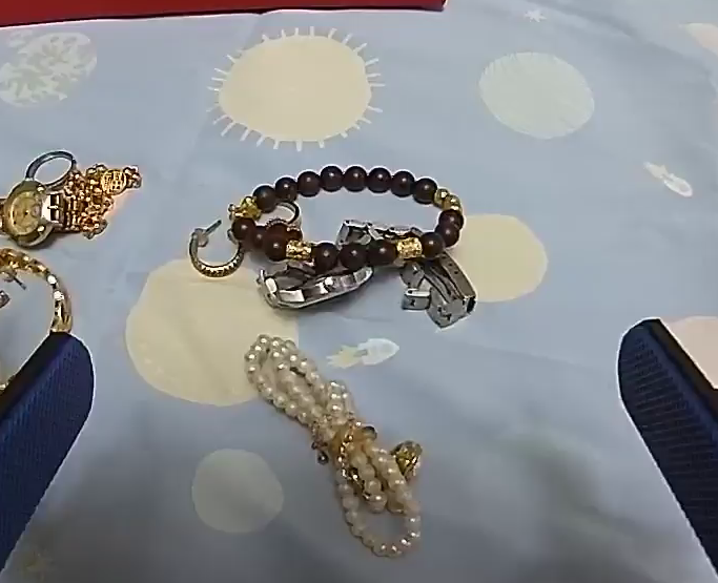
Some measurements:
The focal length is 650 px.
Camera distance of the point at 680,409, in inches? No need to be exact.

4 inches.

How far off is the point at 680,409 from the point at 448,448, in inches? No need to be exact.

Estimated: 3 inches.

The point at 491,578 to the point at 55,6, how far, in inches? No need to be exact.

Approximately 12 inches.

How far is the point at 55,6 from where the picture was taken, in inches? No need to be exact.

That's 10 inches.

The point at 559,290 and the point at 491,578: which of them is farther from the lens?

I think the point at 559,290.

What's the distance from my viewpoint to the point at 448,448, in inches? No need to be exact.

The camera is 7 inches from the point at 448,448.

